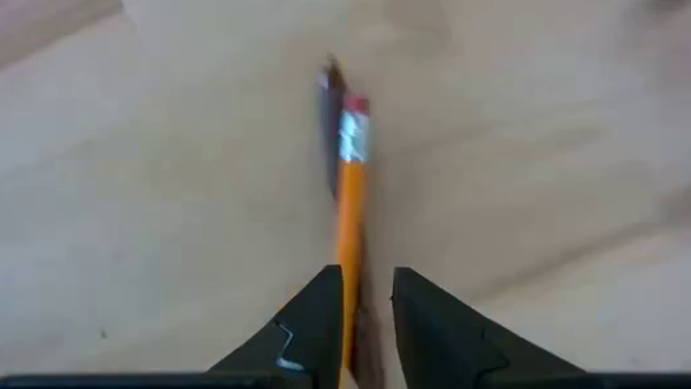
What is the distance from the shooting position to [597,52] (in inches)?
5.77

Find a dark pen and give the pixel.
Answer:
[329, 116]

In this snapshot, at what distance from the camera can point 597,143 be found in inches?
5.97

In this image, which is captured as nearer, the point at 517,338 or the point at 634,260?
the point at 517,338

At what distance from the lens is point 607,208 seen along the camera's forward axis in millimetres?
156

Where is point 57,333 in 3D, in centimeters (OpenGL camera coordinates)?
(-11.7, -5.7, -16.4)

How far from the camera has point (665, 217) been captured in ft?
0.51

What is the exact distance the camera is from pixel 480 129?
15.1cm

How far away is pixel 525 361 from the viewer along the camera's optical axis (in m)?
0.06

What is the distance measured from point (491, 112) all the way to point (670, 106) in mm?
61

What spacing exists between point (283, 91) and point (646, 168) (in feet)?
0.43

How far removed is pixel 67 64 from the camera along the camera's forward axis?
146 millimetres

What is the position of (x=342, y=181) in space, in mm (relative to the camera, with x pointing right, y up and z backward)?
(-1, 4, -146)

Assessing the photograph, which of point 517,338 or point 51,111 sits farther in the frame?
point 51,111

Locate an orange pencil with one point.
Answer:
(350,207)

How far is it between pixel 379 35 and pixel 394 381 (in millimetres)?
132

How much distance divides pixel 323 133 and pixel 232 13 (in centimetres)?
5.1

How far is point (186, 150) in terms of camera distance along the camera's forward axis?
15.1cm
